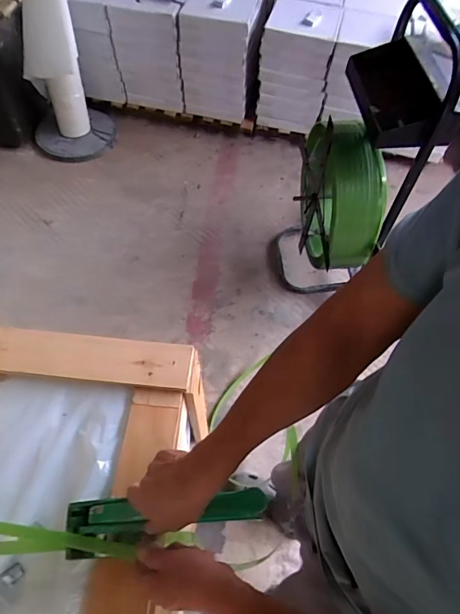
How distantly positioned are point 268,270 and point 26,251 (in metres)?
1.083

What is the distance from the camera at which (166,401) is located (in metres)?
0.671

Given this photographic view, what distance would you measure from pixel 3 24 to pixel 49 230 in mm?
1057

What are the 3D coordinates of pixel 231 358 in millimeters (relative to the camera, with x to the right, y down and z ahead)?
(6, 202, 1618)

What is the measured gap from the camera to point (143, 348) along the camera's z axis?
0.702 m

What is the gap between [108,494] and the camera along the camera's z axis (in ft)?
1.941

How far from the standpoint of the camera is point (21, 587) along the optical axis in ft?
1.775

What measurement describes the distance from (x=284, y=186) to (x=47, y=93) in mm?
1319

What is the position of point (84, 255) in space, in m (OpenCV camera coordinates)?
(-0.661, -0.233, 1.862)

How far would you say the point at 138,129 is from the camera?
2.365 m

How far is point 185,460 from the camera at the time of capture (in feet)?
1.568

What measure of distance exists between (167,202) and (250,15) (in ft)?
3.258

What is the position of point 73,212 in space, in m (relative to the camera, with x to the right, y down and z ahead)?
(-0.758, -0.459, 1.995)

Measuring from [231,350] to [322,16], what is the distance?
168.2cm

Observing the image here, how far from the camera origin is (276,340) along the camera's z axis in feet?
5.547

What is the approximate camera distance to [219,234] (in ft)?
6.607

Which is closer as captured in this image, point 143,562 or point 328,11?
point 143,562

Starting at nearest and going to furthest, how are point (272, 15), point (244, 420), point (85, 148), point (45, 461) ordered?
point (244, 420), point (45, 461), point (272, 15), point (85, 148)

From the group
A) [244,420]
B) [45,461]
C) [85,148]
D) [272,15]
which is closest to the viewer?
[244,420]

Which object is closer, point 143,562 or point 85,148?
point 143,562

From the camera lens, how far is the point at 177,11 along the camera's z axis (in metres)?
1.968

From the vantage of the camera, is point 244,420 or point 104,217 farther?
point 104,217

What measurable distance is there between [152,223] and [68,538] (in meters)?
1.632
